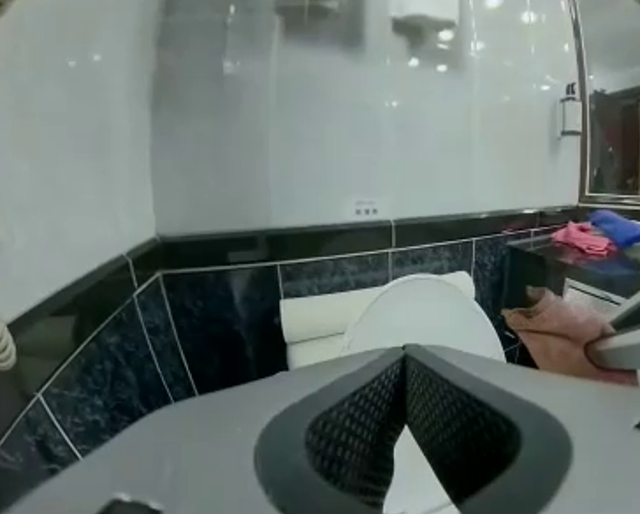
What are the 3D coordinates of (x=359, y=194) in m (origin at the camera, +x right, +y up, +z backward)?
(0.075, 0.122, -0.508)

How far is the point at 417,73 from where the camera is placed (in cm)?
44.4

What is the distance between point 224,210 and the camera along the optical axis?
489 mm

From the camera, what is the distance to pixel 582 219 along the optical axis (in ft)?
1.941

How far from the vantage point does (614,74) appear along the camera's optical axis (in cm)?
38.2

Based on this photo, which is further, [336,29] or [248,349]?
[248,349]

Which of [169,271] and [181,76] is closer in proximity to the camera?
[181,76]

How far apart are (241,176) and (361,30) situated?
1.210ft

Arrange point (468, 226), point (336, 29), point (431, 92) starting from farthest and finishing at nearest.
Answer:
point (468, 226)
point (431, 92)
point (336, 29)

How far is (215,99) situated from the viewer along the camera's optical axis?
42.9 centimetres

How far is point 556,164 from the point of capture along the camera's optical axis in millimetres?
545

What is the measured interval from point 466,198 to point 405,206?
6.50 inches

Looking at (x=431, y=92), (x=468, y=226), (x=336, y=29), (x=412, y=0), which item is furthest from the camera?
(x=468, y=226)

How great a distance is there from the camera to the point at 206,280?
0.521 metres

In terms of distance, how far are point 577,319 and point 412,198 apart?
0.415 m

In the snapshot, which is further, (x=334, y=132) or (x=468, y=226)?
(x=468, y=226)

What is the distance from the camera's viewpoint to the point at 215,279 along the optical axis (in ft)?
1.713

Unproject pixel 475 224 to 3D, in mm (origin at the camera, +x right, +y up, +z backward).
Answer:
(371, 72, -560)

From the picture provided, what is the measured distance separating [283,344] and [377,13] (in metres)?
0.719

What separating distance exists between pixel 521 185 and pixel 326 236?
1.758ft

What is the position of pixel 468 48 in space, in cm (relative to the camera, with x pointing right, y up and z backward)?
(32.0, 48.8, -43.1)

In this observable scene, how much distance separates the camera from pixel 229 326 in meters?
0.553

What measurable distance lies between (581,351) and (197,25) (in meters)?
0.717
